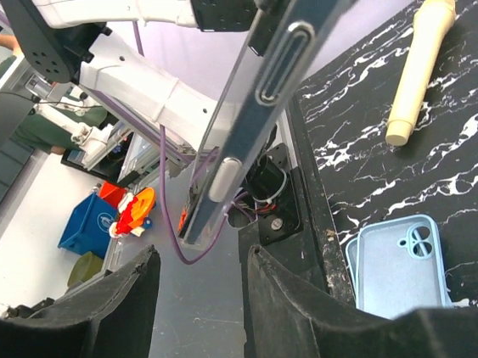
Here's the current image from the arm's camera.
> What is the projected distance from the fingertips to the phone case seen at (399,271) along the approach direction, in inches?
Approx. 3.1 in.
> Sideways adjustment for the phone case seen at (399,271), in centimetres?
18.9 cm right, roughly.
